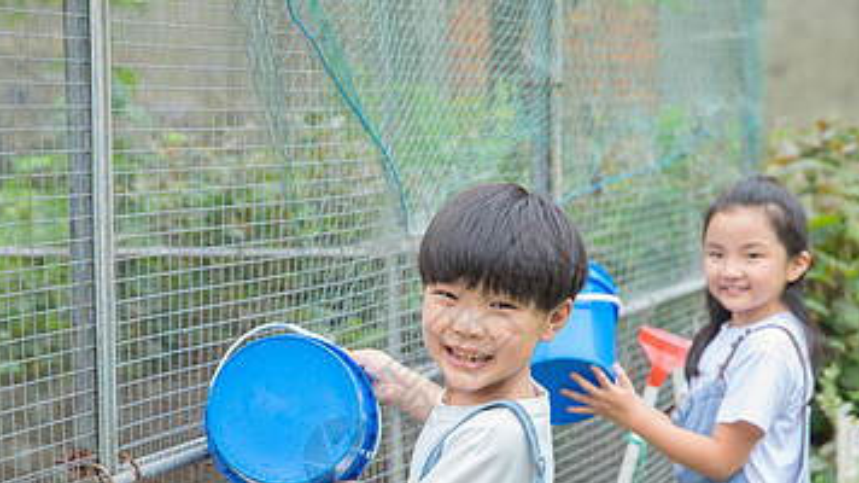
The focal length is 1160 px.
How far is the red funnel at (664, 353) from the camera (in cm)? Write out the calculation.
Edges: (658, 328), (658, 388)
True size ≈ 15.1 cm
Size in pixels = 388 − 328 = 60 px
Distance from the camera = focal length × true size / size in pixels = 1160 × 15.1 / 60 = 291.9 cm
